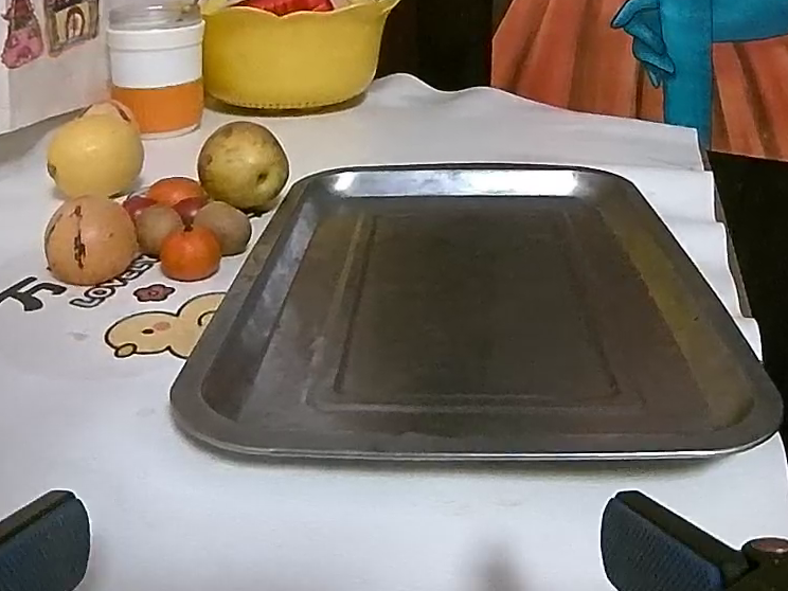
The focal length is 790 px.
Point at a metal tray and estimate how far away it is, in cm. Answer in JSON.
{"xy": [473, 425], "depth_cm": 25.7}
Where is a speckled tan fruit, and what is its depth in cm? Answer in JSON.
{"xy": [91, 239], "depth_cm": 35.3}
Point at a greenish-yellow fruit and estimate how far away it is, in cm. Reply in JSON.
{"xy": [243, 165], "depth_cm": 43.4}
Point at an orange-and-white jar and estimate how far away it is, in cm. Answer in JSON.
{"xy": [156, 65], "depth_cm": 60.3}
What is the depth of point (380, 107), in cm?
72.7
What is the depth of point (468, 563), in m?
0.20
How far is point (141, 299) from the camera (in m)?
0.35
